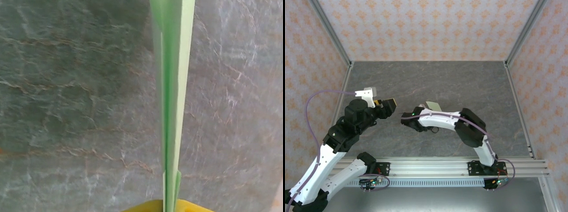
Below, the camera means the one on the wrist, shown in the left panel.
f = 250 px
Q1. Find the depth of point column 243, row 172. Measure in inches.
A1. Point column 243, row 172 sits about 13.6 inches away.

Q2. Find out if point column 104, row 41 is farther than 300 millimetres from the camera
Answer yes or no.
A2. No

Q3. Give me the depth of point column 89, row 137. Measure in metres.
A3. Looks like 0.156 metres.

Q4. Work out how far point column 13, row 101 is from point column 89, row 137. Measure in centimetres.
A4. I'd say 4.8 centimetres.

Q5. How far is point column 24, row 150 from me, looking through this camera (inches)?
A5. Looks like 5.2 inches.

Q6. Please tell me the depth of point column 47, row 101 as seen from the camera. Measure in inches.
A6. 5.3 inches from the camera.

